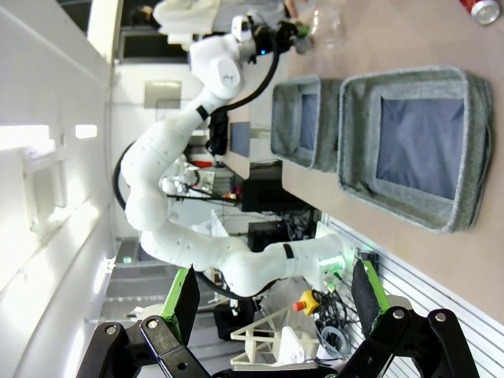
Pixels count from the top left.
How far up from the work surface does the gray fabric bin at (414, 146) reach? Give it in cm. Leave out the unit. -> 7.6
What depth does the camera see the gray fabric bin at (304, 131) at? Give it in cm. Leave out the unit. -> 84.2
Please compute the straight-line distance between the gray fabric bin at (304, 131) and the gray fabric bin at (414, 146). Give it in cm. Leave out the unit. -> 43.6
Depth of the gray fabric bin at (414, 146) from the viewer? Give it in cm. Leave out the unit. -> 43.7
